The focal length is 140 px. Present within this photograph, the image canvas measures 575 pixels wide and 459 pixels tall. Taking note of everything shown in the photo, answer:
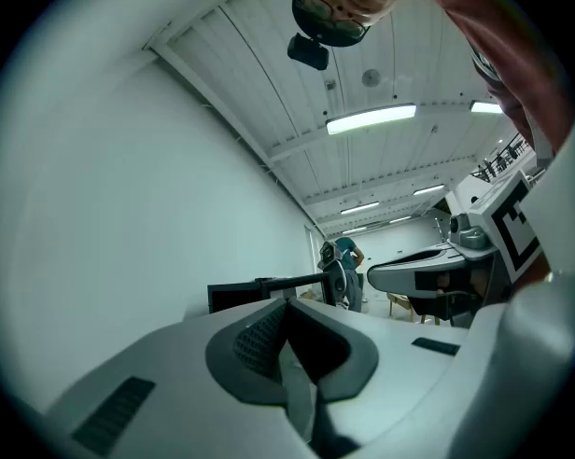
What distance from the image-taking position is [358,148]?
2.30 meters

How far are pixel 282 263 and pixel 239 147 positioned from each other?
1812mm

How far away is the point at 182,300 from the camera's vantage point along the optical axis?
26.10 inches

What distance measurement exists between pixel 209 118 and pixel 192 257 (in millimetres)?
1480

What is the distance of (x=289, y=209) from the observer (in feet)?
10.85

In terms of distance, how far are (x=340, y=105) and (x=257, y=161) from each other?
1.50 meters

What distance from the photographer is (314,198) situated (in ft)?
12.55

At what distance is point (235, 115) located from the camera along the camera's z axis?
1371 mm

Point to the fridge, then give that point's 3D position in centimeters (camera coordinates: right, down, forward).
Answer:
(254,293), at (-15.0, 29.1, 59.7)

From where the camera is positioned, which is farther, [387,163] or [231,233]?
[387,163]

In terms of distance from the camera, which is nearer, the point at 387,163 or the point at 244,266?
the point at 244,266

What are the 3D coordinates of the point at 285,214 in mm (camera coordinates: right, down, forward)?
(-48, -319, 2893)

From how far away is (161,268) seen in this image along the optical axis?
607mm

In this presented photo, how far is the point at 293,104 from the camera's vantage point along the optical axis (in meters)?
1.46

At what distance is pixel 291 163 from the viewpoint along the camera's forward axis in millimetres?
2511

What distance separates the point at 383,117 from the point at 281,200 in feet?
7.29

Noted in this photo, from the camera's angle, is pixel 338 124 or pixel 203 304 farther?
pixel 338 124

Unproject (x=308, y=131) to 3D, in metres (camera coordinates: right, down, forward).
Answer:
(0.319, -1.491, 1.873)
